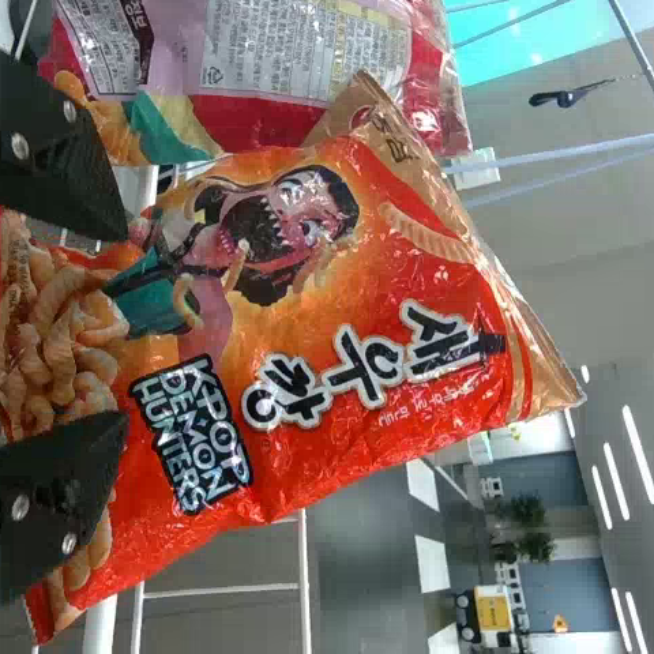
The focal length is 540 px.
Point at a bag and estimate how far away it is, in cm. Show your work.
Pixel: (307, 323)
Endpoints: (5, 427), (469, 219)
Span in the image = √((469 - 5)² + (427 - 219)²) = 508 px
Actual span ≈ 19.7 cm
Distance = focal length × actual span / span in the image = 540 × 19.7 / 508 = 20.9 cm
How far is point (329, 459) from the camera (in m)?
0.199
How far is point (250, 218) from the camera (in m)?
0.192
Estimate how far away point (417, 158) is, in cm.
21.8
